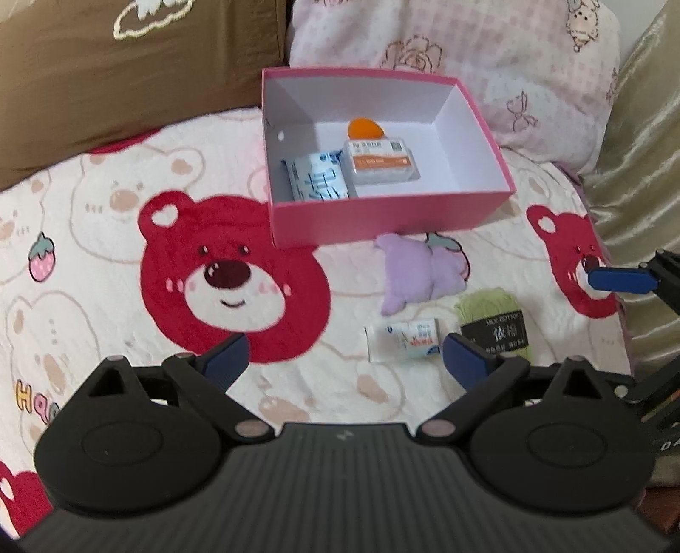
> Say the depth of the red-bear blanket at <128, 238>.
34.1 centimetres
> What distance is there between the purple plush toy at <419, 277> and the red-bear blanket at <128, 238>?
36.7 centimetres
> Tell me which of the pink pillow at <468, 64> and the brown pillow at <119, 72> sits nearer to the lens.
the brown pillow
> Next, the distance between the pink pillow at <468, 64> and the pink box at <383, 215>.
32.2 centimetres
> Which is nearer in depth, the blue-and-white tissue pack at <317, 177> or the green yarn skein at <495, 323>?
the green yarn skein
> Give me the range from the camera to the purple plush toy at <419, 277>.
35.4 centimetres
